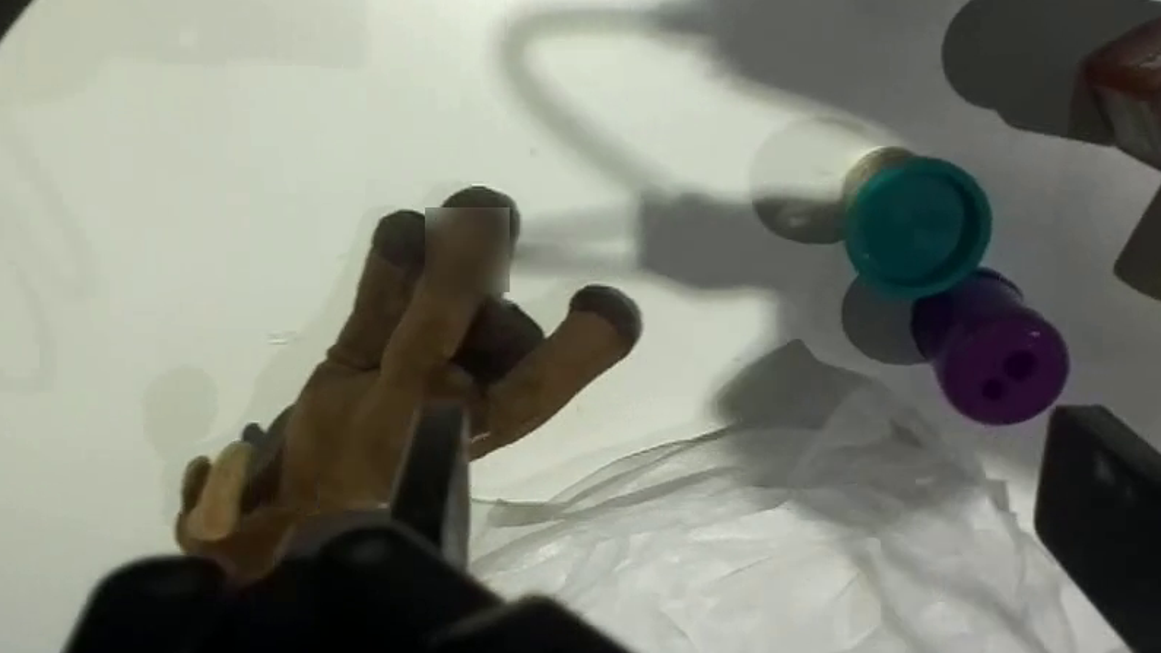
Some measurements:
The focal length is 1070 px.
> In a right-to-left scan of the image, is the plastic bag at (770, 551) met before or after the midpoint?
before
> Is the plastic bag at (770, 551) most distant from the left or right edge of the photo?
left
